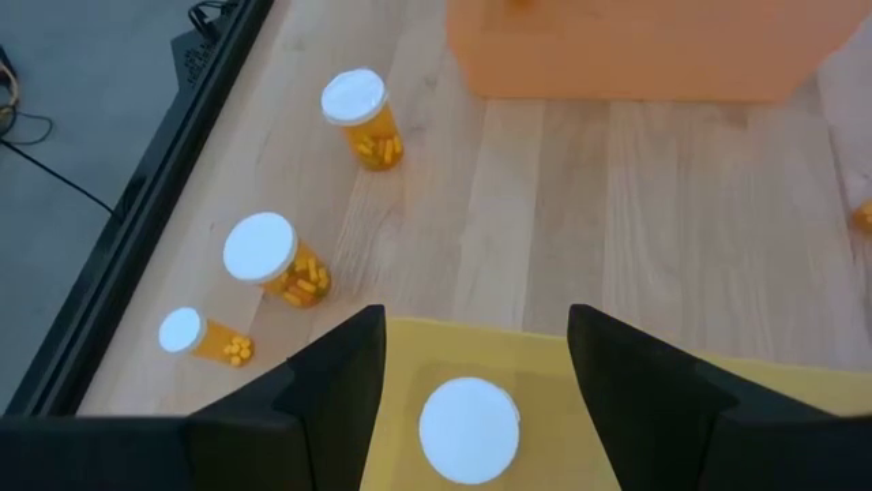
Input: The gripper is over the white cap located at x=468, y=428 and must go to the small bottle located at x=270, y=259. Which way across the image should it move, left or right?
(A) left
(B) right
Output: A
Input: Would moving the small bottle located at x=270, y=259 a bit to the left, as the camera sees it, bring it sideways closer to the white cap located at x=468, y=428?
(A) no
(B) yes
Output: A
Input: Starting a slow downward pan at the top of the picture, which would a viewer see before the other: the white cap located at x=468, y=428 or the small bottle located at x=270, y=259?
(A) the white cap
(B) the small bottle
Output: B
